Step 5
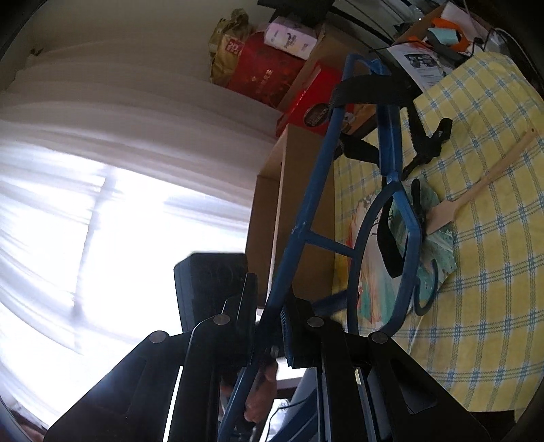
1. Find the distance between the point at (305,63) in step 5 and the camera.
51.0 centimeters
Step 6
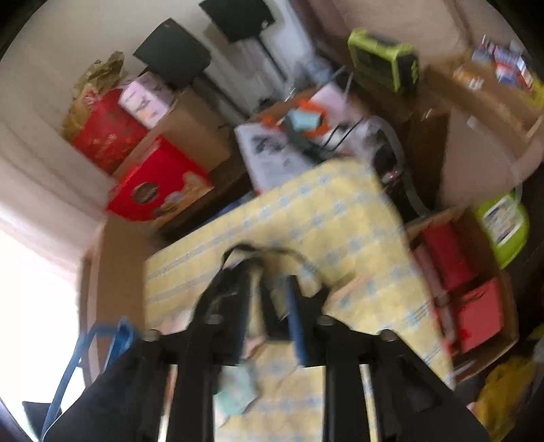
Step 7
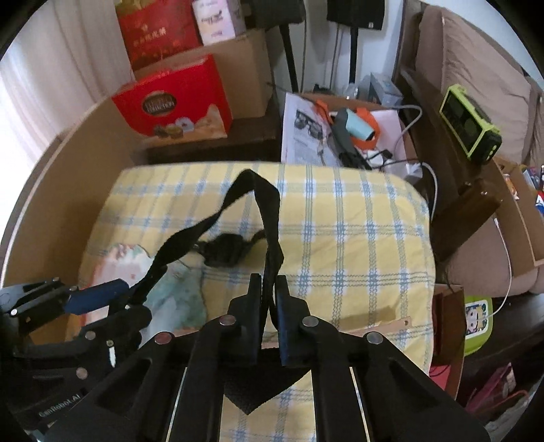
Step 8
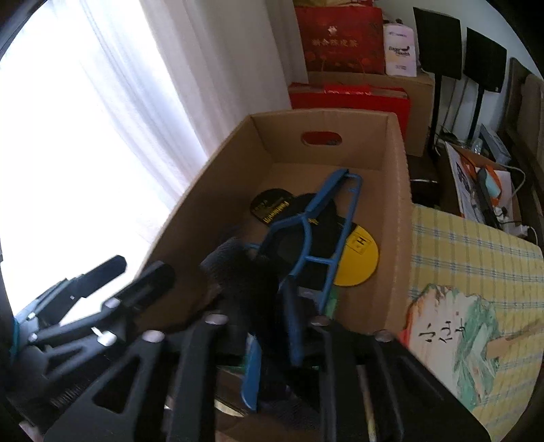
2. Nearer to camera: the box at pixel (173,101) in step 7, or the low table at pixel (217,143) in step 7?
The box
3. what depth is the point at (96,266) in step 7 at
19.1 centimeters
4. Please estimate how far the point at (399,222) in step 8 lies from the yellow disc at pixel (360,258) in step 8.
10.7 centimeters
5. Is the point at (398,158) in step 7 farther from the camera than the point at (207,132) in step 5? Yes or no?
No
